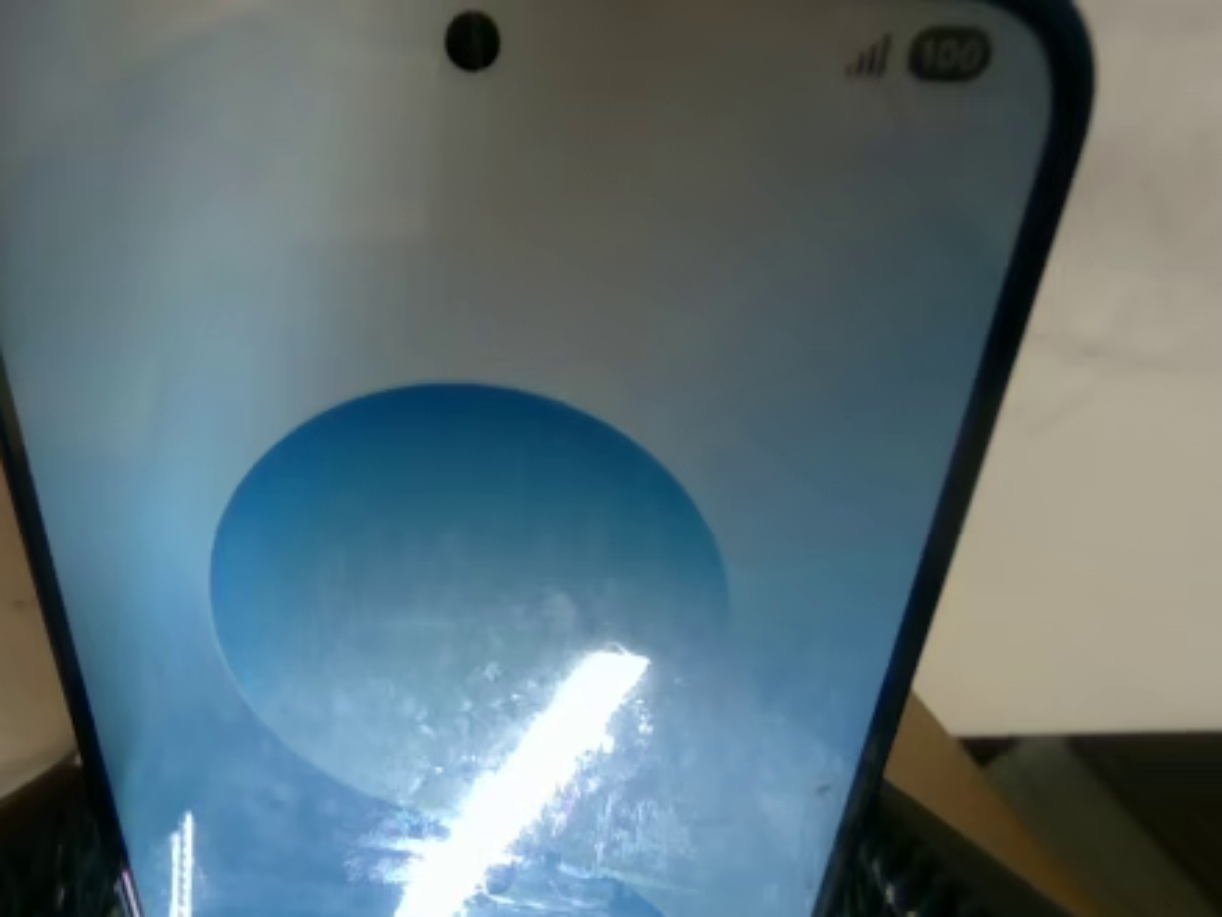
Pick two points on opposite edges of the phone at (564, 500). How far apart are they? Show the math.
True span ≈ 7.6 cm
Edges: (15, 500), (967, 500)
Apparent span = 967 − 15 = 952 px
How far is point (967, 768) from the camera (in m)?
0.892
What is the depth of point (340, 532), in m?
0.074
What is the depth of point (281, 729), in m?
0.084
